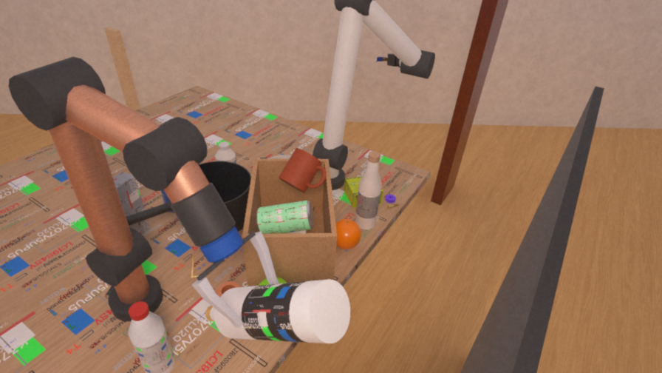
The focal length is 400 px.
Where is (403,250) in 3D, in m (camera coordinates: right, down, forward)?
(0.410, 0.364, 2.268)

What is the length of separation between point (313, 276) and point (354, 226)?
0.176 metres

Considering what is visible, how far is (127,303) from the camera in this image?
0.848m

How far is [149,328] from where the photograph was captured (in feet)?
2.260

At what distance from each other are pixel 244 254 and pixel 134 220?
0.915 feet

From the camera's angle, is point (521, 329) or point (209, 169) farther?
point (209, 169)

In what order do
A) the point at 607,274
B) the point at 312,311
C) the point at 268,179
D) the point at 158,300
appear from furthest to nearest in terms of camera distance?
1. the point at 607,274
2. the point at 268,179
3. the point at 158,300
4. the point at 312,311

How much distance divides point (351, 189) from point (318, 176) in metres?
0.126

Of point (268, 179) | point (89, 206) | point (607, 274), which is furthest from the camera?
point (607, 274)

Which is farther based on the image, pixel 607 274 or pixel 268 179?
pixel 607 274

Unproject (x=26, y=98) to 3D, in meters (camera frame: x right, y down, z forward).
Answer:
(-0.424, -0.122, 0.555)

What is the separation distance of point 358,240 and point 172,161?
575mm

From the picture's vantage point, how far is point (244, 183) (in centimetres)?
116.1

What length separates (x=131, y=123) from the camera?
0.575 meters

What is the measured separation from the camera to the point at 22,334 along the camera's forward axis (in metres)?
0.819

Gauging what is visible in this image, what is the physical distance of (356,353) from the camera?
1.756 metres

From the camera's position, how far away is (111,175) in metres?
0.694

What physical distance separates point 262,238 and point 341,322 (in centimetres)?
20.4

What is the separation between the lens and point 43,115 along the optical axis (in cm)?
55.8

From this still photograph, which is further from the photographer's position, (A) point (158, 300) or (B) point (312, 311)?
(A) point (158, 300)

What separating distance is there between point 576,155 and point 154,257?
960 mm

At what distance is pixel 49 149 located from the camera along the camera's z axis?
135.9 centimetres

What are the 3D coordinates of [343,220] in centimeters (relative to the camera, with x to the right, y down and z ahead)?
(3.2, 8.9, 103.8)
